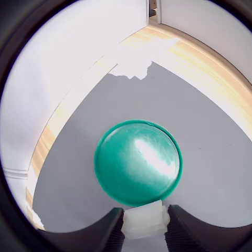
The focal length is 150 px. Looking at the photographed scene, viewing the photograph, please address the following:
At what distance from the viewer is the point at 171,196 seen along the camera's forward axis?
128 mm

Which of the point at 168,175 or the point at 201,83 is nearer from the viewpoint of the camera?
the point at 168,175

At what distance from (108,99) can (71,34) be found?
4.03 inches

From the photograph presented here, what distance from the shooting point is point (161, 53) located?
0.568 ft

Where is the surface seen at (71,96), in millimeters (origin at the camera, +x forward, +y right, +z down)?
(177, -74, -39)

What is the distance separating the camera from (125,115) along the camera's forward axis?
0.157 metres

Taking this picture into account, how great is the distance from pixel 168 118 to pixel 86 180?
0.362 feet

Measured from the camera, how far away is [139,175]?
135mm

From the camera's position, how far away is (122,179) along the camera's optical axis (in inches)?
5.38

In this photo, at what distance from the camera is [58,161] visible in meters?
0.158

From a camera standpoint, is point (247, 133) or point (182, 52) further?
point (182, 52)

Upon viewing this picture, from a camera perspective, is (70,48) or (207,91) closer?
(70,48)

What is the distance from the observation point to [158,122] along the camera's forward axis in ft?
0.489

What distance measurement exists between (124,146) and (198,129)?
0.257 feet

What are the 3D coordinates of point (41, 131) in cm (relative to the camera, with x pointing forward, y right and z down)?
(17.1, -12.5, 0.6)

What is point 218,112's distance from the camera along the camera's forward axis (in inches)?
5.53

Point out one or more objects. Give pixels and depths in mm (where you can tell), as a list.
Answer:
- lid [138, 163]: 139 mm
- white terminal [144, 219]

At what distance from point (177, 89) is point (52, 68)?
0.149 m
